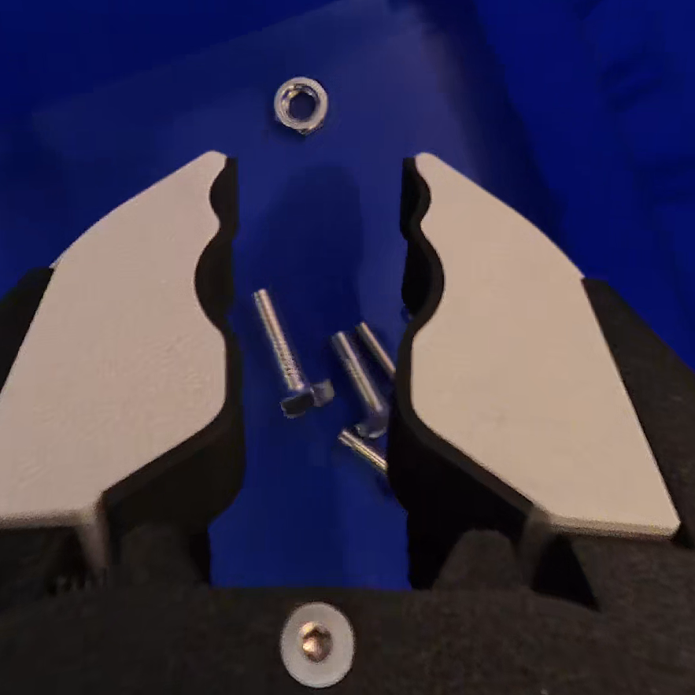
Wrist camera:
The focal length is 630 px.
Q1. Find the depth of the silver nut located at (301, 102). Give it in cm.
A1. Around 18.5 cm.

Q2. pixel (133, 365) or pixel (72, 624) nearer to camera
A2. Pixel (72, 624).

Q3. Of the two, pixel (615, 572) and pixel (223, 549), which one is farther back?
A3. Pixel (223, 549).

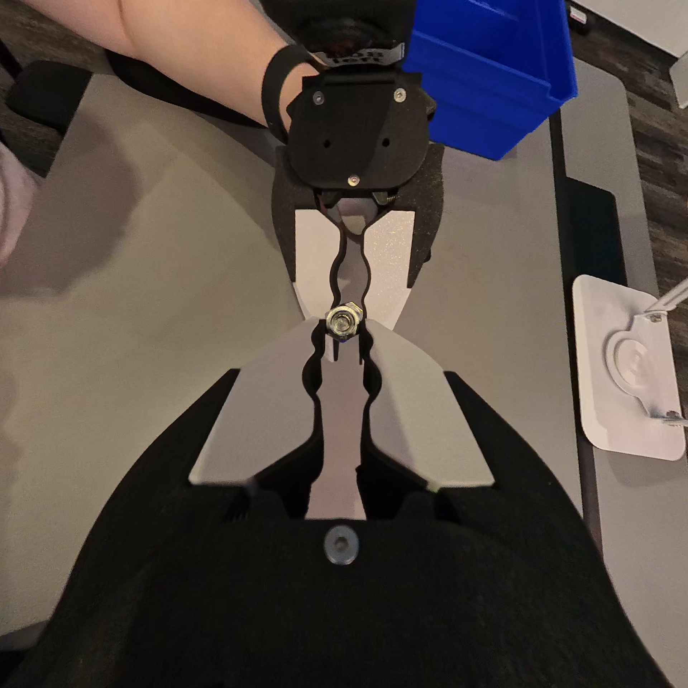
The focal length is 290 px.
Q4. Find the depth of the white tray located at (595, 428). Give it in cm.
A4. Around 34.3 cm.

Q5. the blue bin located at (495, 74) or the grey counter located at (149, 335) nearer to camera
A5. The grey counter.

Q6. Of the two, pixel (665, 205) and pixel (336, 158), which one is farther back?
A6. Pixel (665, 205).

